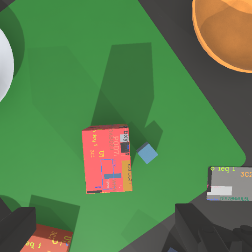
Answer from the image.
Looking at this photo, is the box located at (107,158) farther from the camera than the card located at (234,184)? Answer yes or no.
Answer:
no
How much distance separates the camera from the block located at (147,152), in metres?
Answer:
Close to 0.315 m.
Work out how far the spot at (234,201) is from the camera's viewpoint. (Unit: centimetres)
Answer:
Close to 34.7 cm.
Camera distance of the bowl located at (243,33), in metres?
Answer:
The bowl located at (243,33) sits about 0.325 m away.
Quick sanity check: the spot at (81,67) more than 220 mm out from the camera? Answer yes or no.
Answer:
yes
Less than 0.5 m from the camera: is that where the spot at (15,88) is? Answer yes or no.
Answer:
yes
